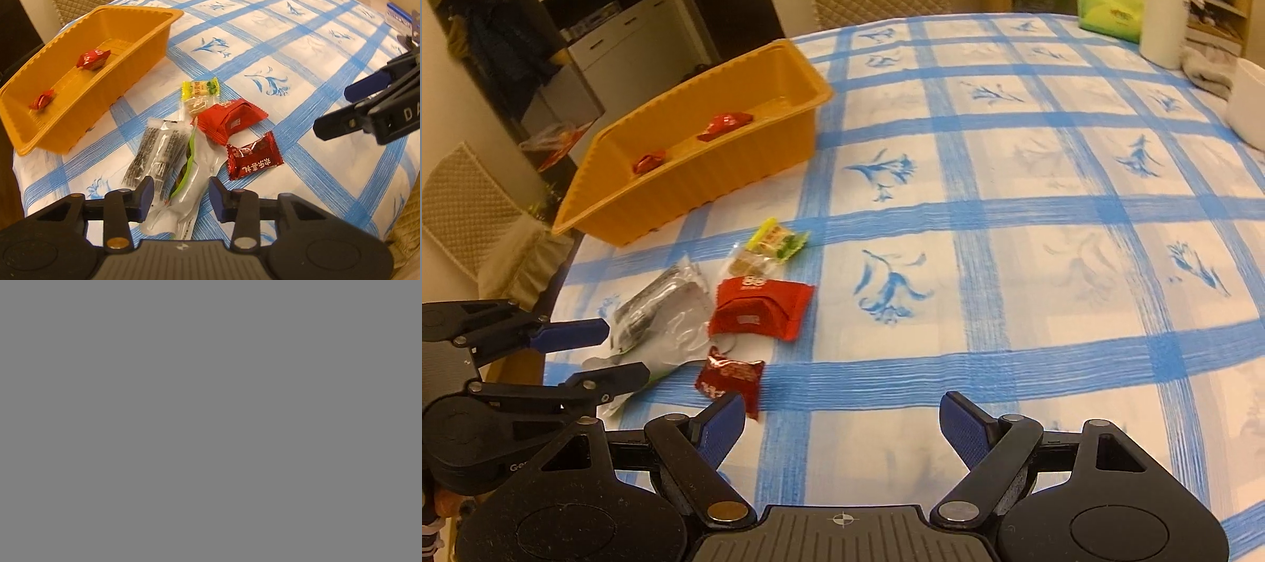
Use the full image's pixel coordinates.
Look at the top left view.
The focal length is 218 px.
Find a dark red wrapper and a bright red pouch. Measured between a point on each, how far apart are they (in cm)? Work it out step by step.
Dark red wrapper: at (254, 156), depth: about 18.8 cm
Bright red pouch: at (229, 120), depth: about 20.5 cm
Gap in the image plane: about 3.8 cm
Depth gap = 20.5 - 18.8 = 1.7 cm
Straight-line distance = sqrt(gap in the image plane^2 + depth gap^2) = sqrt(3.8^2 + 1.7^2) = 4.2 cm
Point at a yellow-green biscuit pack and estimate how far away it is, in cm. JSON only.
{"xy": [198, 90], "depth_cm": 24.9}
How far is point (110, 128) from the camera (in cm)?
25.6
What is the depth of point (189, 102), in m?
0.243
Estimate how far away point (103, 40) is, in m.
0.387
